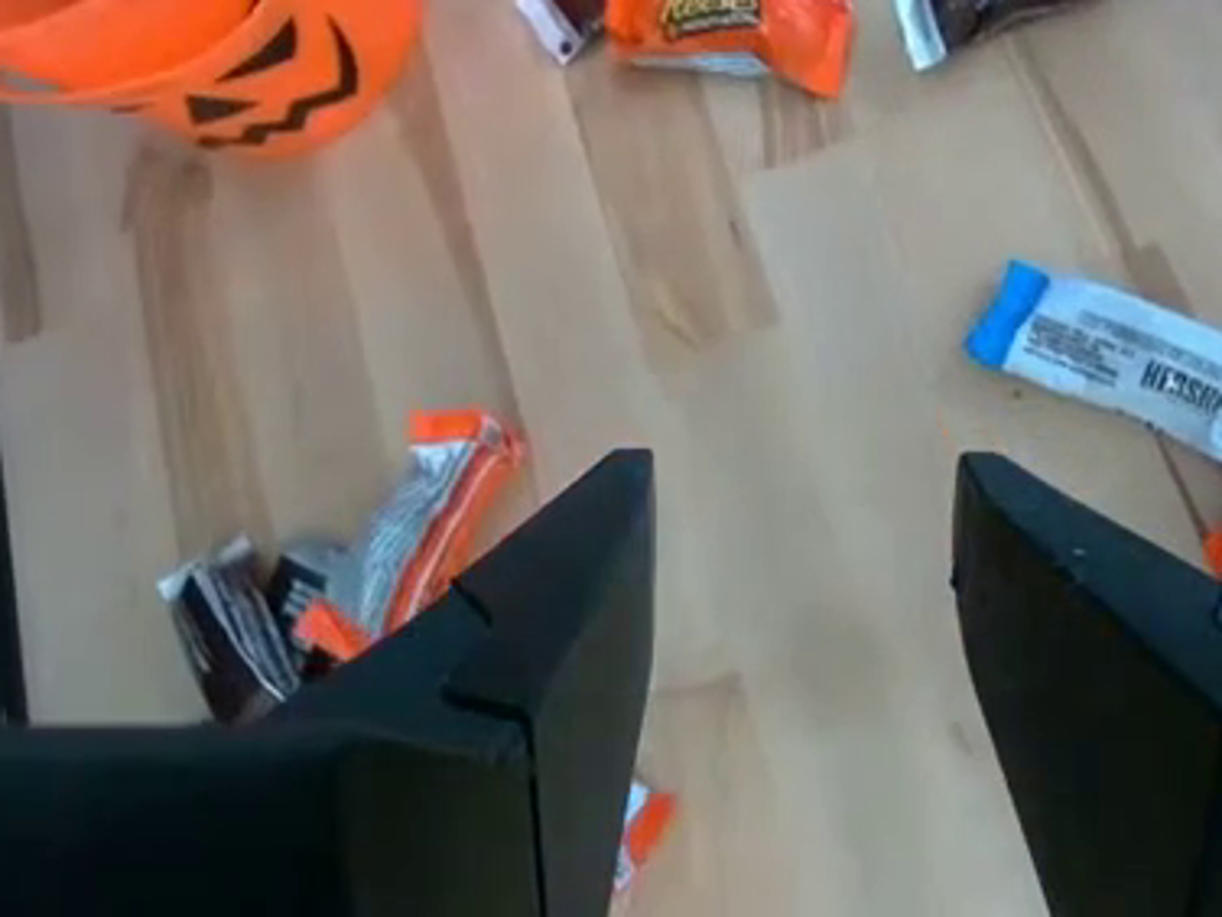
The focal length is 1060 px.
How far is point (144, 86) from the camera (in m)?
0.286
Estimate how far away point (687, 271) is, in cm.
33.1
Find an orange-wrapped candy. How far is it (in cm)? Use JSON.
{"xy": [710, 17], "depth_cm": 32.9}
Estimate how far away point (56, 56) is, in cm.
26.6
